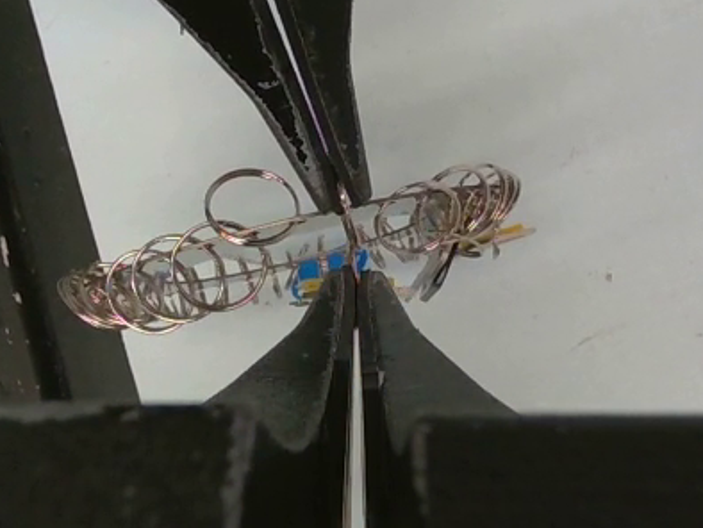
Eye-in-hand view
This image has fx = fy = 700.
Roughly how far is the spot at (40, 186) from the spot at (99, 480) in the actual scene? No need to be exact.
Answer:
14 inches
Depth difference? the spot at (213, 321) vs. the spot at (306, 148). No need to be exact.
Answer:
8 inches
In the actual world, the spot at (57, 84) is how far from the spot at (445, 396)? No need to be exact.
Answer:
13 inches
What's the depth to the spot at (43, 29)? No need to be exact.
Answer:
14 inches
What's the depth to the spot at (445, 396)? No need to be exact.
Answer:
3 inches
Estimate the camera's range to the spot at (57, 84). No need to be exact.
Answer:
14 inches
